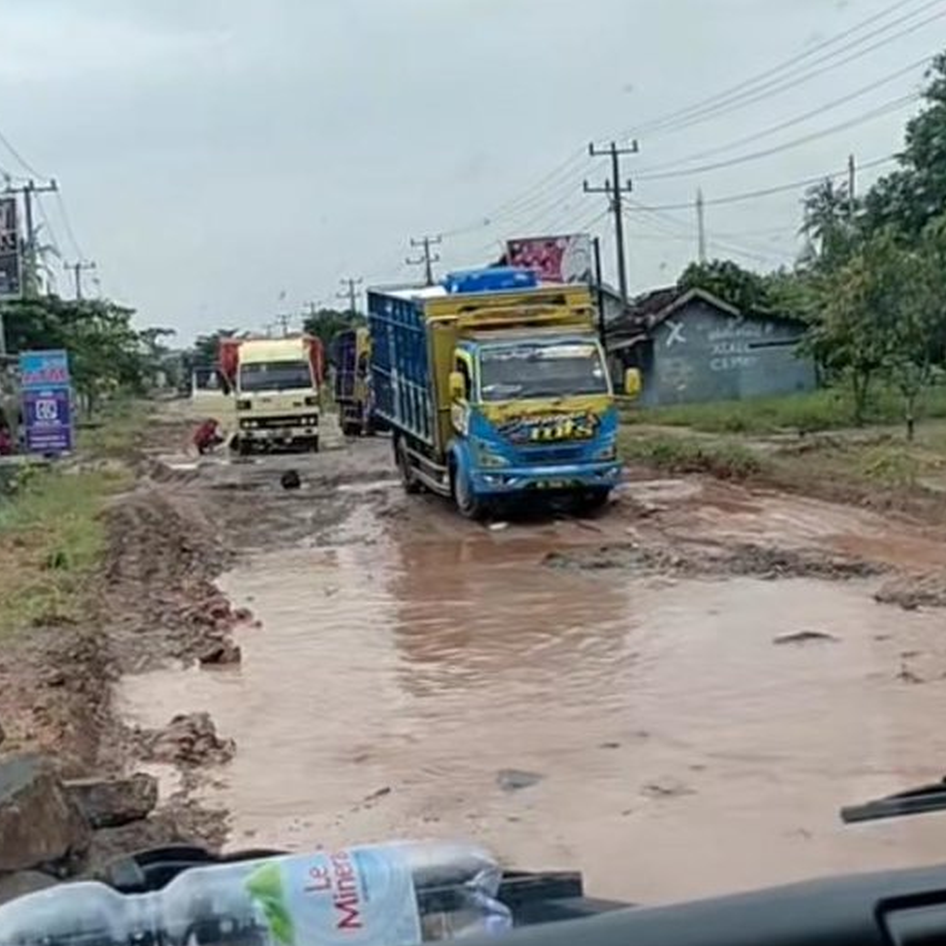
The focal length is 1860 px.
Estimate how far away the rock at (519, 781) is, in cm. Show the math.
Edges: (496, 776), (543, 776)
Real size ≈ 21.6 cm
Size in the image = 543 - 496 = 47 px
Depth = focal length · real size / size in the image = 1860 · 21.6 / 47 = 854.8 cm
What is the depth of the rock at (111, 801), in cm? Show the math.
Edges: (71, 802), (158, 794)
Real size ≈ 29.3 cm
Size in the image = √((158 - 71)² + (802 - 794)²) = 87 px
Depth = focal length · real size / size in the image = 1860 · 29.3 / 87 = 626.4 cm
